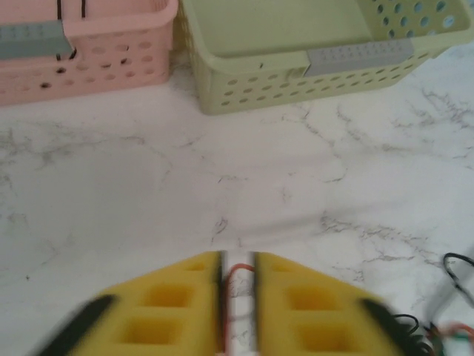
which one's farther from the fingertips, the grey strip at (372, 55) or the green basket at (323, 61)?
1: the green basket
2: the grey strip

2

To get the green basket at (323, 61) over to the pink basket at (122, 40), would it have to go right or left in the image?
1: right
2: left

2

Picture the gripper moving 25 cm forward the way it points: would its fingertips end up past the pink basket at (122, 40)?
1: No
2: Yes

2

